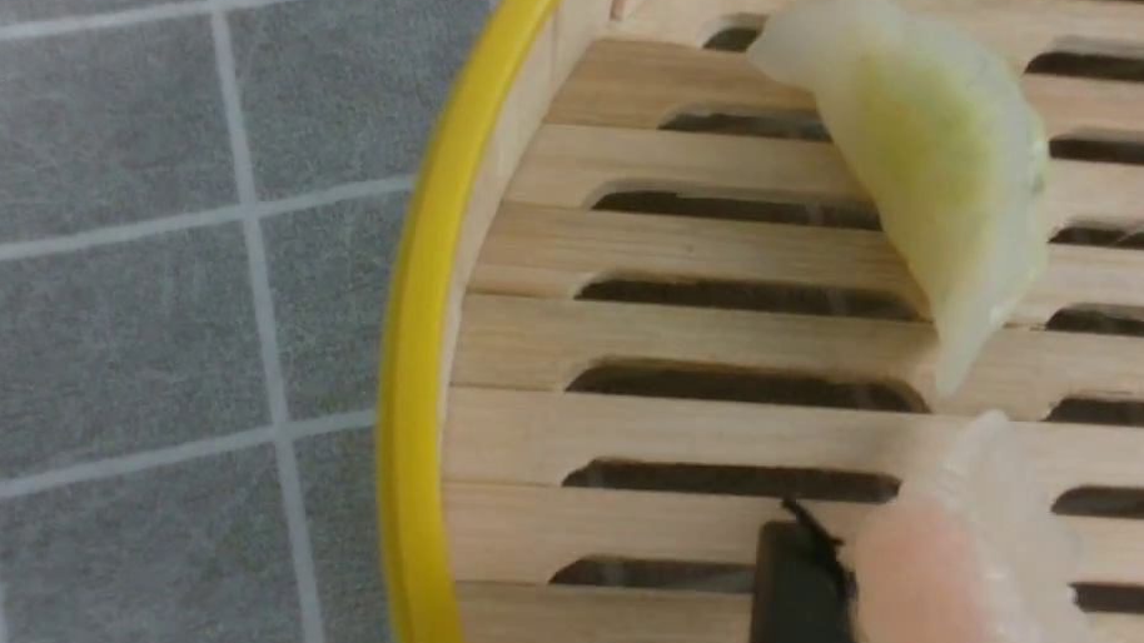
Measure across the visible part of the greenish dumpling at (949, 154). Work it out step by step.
Actual span ≈ 2.6 cm
Edge pixels: (872, 198), (1033, 108)
Apparent span = √((1033 − 872)² + (198 − 108)²) = 184 px
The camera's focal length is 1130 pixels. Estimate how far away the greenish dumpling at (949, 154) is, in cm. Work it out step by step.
Distance from the camera = focal length × actual span ÷ apparent span = 1130 × 2.6 ÷ 184 = 16.0 cm
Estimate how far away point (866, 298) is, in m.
0.18
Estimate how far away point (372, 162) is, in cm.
20.2
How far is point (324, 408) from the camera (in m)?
0.19
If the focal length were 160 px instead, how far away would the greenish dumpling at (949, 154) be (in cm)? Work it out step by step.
Distance from the camera = focal length × actual span ÷ apparent span = 160 × 2.6 ÷ 184 = 2.3 cm
